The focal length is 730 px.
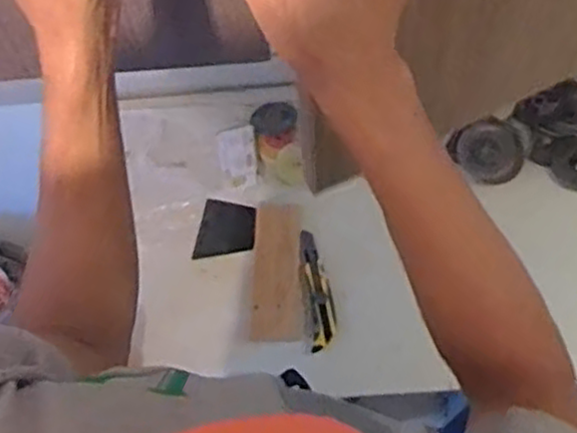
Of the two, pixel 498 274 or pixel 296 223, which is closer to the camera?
pixel 498 274

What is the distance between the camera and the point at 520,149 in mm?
1228

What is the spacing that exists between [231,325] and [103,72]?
820mm

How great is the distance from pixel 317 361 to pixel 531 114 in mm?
572

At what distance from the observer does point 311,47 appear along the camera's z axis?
350 mm

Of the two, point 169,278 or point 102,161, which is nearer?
point 102,161

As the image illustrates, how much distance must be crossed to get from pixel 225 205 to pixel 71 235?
807mm

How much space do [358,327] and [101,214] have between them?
0.766m

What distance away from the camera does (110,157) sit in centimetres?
45.0

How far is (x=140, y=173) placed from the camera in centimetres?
127.2

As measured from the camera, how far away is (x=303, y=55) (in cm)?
35.3

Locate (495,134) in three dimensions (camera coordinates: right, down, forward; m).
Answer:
(0.345, -0.137, 1.215)

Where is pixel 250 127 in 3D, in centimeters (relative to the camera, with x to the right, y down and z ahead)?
(-6.6, -15.6, 128.4)

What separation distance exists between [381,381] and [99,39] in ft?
2.904

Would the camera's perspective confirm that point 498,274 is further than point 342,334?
No

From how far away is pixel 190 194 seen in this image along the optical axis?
4.185ft

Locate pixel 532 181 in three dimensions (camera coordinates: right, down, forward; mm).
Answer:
(423, -61, 1263)

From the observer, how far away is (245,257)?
1.233m

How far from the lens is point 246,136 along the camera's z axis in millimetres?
1280

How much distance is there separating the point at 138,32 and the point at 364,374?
73.1cm

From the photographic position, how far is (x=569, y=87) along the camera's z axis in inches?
50.41
